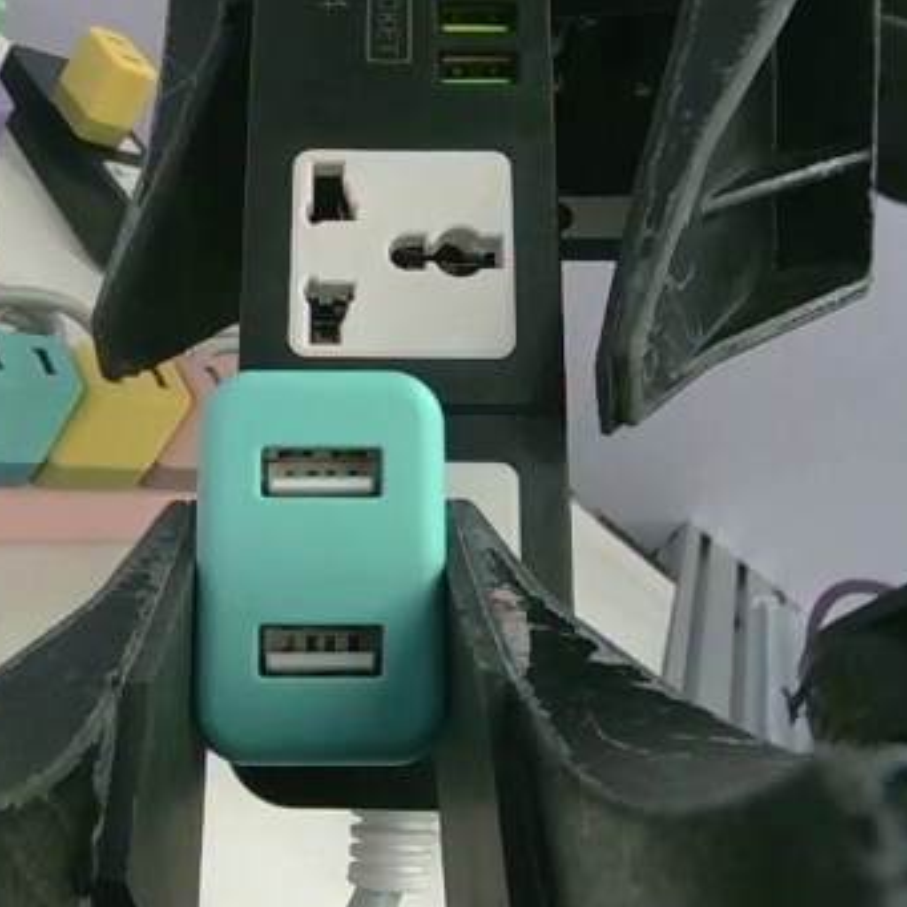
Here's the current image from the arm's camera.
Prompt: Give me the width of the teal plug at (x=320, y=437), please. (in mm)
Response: 24 mm

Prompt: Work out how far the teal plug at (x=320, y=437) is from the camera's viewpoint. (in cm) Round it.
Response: 12 cm

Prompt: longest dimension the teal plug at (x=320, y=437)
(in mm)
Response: 39 mm

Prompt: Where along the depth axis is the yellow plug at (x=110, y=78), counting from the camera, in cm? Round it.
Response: 56 cm

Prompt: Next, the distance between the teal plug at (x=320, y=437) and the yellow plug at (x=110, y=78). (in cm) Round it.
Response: 48 cm

